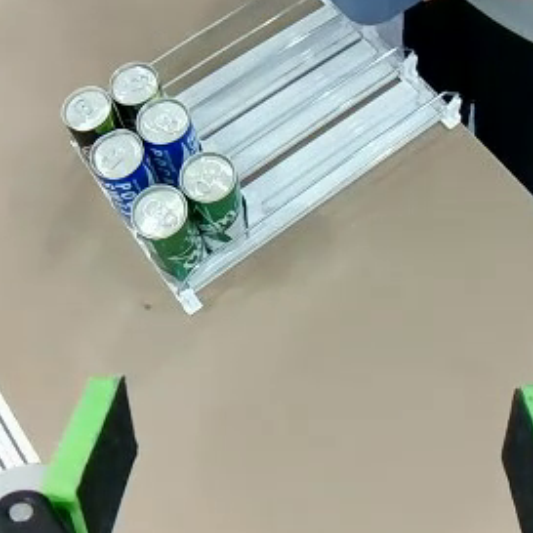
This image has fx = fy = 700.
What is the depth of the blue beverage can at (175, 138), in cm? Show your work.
Real span ~ 4.8 cm
Edge pixels: (147, 150), (194, 130)
Span in pixels = sqrt((194 - 147)**2 + (150 - 130)**2) = 51 px
Distance from the camera = focal length * real span / span in pixels = 700 * 4.8 / 51 = 65.9 cm
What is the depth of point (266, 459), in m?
0.657
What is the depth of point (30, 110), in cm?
82.1
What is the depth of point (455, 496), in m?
0.638
